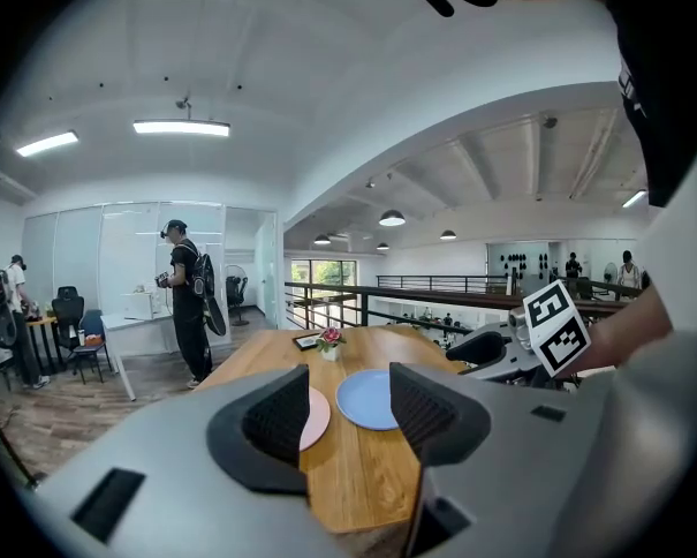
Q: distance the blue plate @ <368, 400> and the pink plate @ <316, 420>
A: ~0.16 meters
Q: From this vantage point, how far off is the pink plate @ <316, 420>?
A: ~0.35 meters
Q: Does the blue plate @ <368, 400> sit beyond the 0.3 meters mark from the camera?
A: Yes
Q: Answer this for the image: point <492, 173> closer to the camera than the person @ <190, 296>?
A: No
